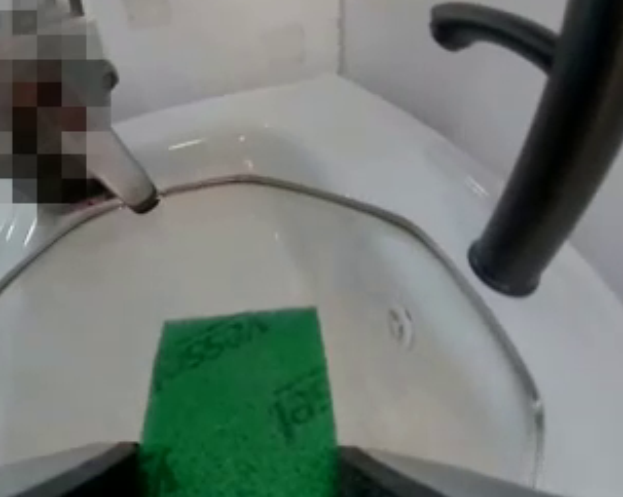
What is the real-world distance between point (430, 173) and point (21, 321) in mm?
327

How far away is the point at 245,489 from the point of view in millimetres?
72

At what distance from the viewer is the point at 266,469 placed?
7.7 centimetres

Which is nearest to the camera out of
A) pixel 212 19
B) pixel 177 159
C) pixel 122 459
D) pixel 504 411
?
pixel 122 459

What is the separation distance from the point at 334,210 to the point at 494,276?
0.12 metres

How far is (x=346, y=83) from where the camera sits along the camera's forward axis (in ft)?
1.28

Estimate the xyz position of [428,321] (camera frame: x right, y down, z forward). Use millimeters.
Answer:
(66, 39, 169)

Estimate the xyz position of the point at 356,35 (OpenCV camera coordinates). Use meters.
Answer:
(0.073, -0.293, 0.403)

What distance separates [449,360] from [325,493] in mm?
105

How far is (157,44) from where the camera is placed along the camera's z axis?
1.135ft

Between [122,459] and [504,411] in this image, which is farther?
[504,411]

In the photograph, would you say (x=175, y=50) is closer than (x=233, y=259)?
No

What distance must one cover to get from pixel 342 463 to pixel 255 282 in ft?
0.49

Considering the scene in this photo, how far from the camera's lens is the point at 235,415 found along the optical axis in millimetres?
86

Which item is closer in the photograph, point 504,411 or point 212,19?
point 504,411

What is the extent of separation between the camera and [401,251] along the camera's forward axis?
0.20 metres

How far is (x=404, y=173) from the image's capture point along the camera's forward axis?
255 mm

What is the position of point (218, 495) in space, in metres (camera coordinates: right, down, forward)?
(-0.024, 0.071, 0.069)

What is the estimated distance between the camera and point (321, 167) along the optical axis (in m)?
0.28

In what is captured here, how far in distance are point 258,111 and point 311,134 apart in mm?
87

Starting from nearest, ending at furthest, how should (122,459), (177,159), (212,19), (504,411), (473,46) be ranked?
(122,459), (504,411), (473,46), (177,159), (212,19)

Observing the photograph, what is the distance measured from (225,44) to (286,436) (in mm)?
463

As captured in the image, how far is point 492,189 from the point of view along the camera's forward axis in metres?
0.23
